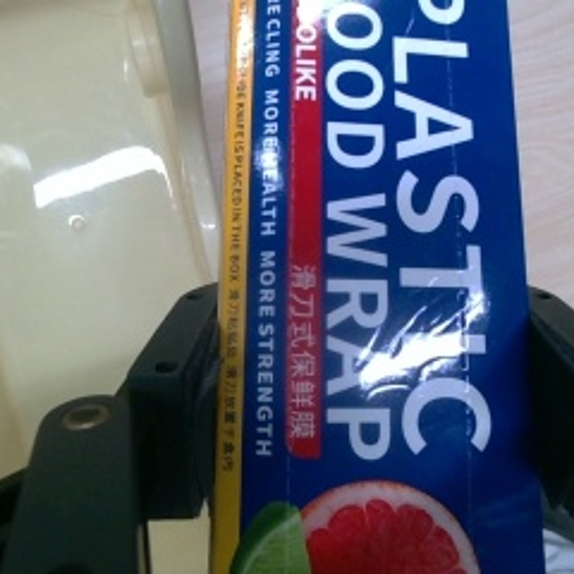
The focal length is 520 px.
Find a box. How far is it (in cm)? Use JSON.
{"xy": [402, 240], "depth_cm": 9.2}
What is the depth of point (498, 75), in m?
0.104
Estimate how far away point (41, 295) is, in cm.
33.4
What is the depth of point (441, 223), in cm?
9.4
